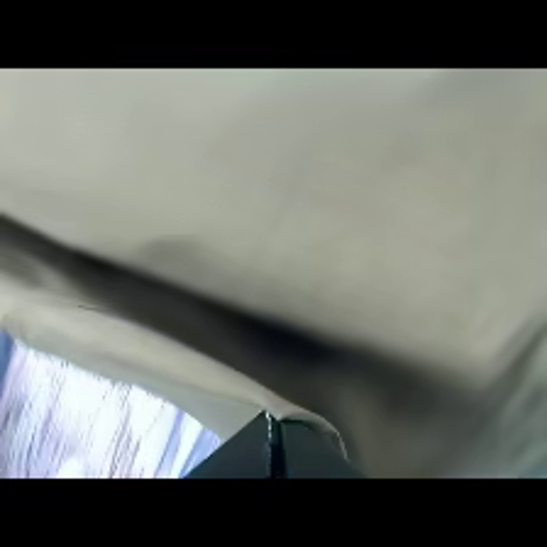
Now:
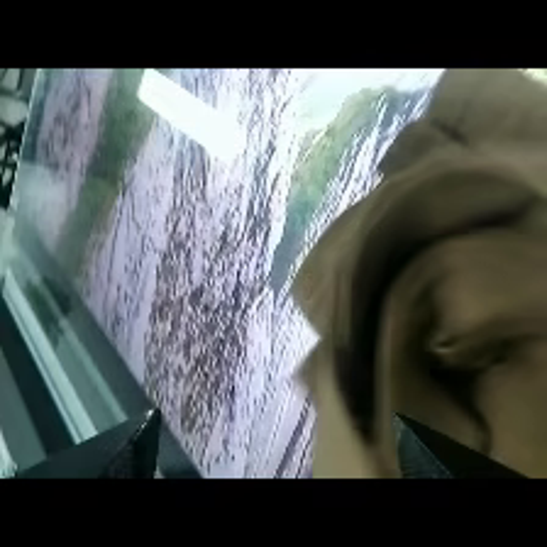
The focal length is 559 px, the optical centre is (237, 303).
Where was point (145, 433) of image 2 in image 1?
on the gripper
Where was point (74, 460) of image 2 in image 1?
on the gripper
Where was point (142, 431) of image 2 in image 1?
on the gripper
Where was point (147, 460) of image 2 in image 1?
on the gripper
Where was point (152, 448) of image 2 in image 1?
on the gripper
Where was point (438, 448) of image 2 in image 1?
on the gripper
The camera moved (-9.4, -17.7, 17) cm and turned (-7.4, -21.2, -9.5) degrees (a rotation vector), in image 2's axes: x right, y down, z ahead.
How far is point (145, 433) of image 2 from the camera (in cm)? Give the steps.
In image 1: it moves with the camera, so can't triangulate
Depth ≈ 17.6 cm
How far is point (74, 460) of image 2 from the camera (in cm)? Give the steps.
In image 1: it moves with the camera, so can't triangulate
Depth ≈ 14.4 cm
